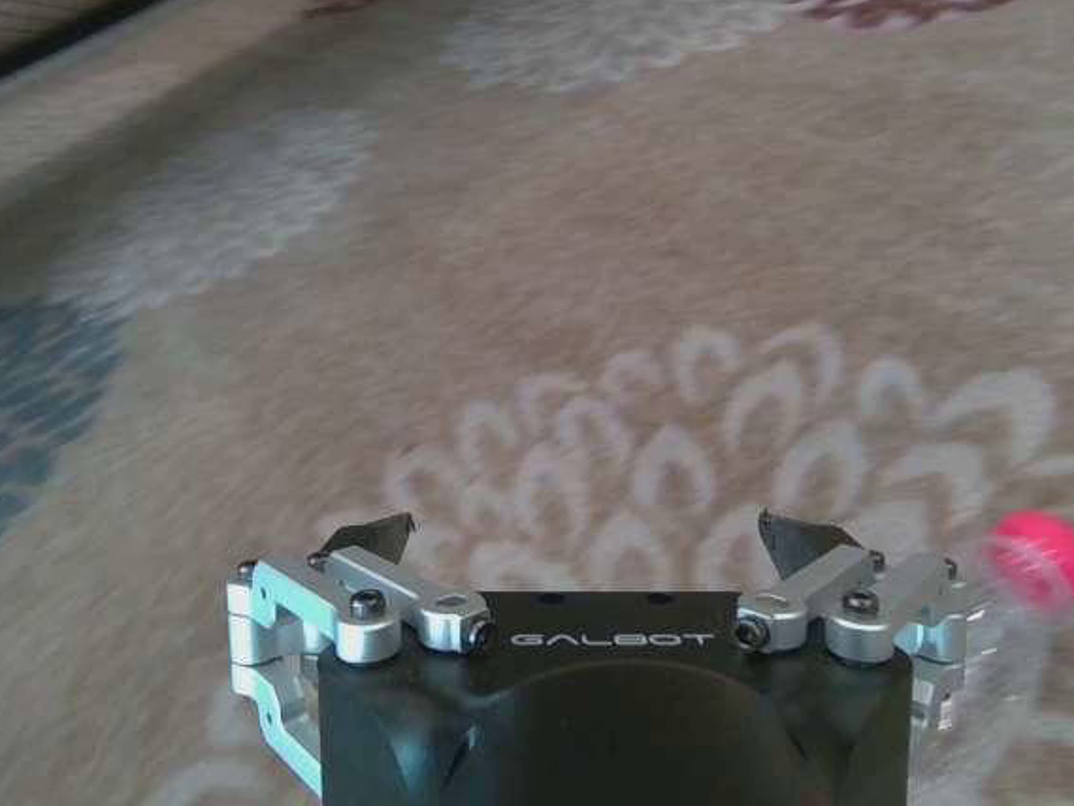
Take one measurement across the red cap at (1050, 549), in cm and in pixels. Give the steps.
Physical span ≈ 2.9 cm
Edge pixels: (1012, 588), (1073, 527)
Span in the image = √((1073 - 1012)² + (588 - 527)²) = 86 px
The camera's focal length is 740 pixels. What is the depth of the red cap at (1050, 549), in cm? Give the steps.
Depth = focal length · physical span / span in the image = 740 · 2.9 / 86 = 25.0 cm
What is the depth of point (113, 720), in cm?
34.7
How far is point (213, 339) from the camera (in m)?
0.55
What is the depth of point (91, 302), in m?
0.65
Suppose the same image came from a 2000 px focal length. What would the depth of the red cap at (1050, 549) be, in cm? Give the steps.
Depth = focal length · physical span / span in the image = 2000 · 2.9 / 86 = 67.4 cm
